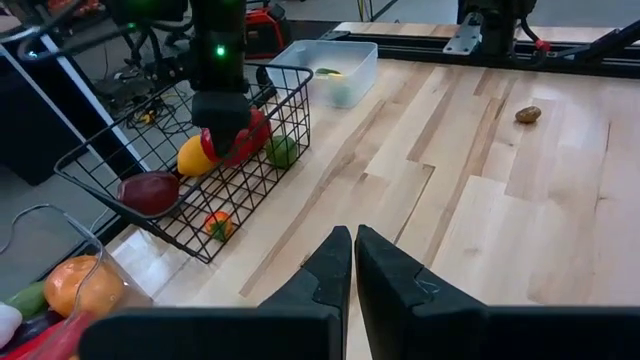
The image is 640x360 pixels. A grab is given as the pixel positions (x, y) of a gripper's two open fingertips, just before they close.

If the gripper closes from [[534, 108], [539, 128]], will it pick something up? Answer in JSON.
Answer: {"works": true}

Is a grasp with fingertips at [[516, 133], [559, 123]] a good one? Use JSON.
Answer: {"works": false, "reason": "misses"}

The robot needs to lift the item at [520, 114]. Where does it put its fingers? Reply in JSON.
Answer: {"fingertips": [[510, 119], [544, 117]]}

